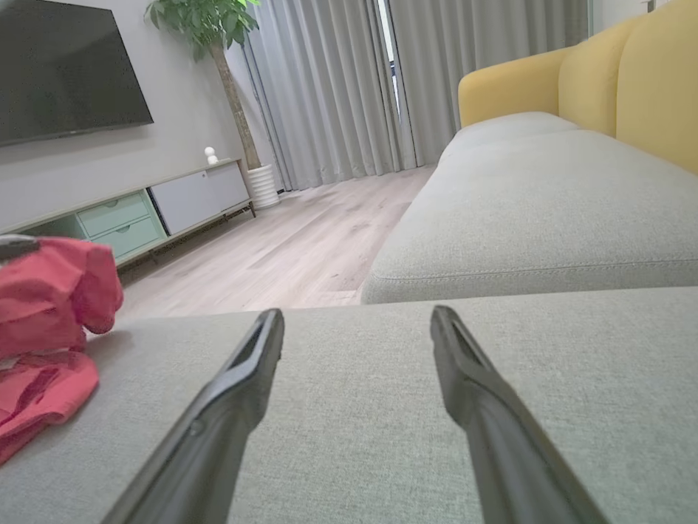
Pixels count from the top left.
| viewer distance to point <424, 15> | 3.07 metres |
| point <614, 178> distance from viewpoint | 0.62 metres |
| point <68, 198> depth value | 2.11 metres |
| point <320, 66> camera range | 3.49 metres |
